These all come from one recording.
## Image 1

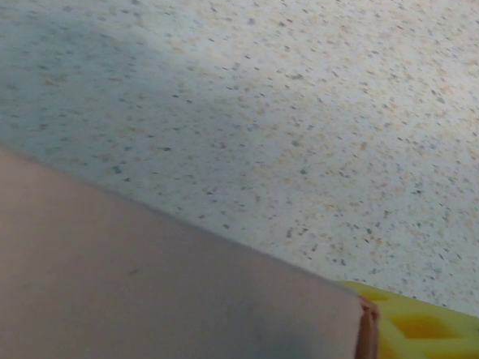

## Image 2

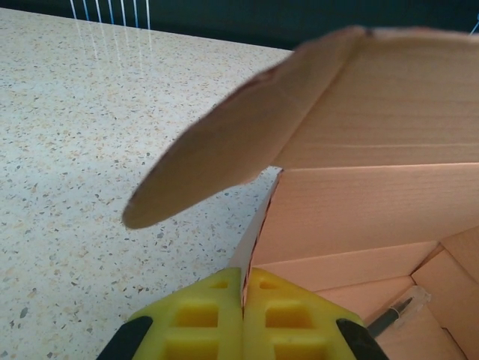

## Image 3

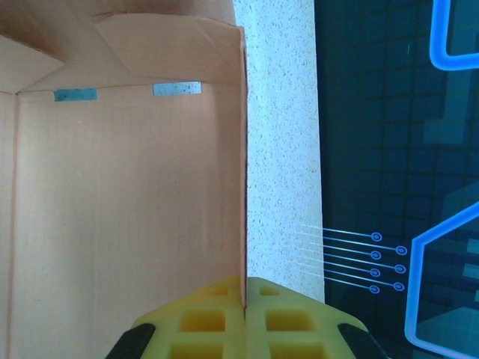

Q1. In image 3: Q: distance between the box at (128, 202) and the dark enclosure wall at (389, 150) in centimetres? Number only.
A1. 40.4

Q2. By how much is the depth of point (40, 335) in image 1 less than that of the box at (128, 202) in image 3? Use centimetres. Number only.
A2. 11.7

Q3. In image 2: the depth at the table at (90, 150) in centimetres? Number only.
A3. 25.0

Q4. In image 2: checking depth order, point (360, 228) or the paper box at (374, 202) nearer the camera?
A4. paper box at (374, 202)

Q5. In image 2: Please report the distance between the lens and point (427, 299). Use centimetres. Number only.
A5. 19.4

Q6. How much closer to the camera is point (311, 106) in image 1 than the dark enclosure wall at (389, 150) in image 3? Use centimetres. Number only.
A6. 24.6

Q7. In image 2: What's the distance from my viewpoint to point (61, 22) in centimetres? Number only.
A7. 40.9

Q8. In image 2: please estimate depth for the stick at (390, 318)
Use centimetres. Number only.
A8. 18.5

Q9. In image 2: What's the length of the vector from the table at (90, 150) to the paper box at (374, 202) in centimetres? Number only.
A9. 23.1

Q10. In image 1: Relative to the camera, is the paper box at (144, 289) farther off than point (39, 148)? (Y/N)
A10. N.

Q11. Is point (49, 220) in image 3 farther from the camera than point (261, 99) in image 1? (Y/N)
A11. N.

